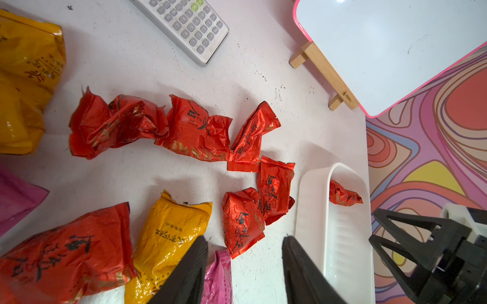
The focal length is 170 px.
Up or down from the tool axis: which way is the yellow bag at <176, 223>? down
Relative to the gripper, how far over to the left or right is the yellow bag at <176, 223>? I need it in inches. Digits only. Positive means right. -2.5
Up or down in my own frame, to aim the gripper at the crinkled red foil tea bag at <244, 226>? down
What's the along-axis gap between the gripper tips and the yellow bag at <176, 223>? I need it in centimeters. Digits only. 5.1
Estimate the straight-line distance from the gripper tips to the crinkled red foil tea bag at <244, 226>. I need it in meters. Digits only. 0.109
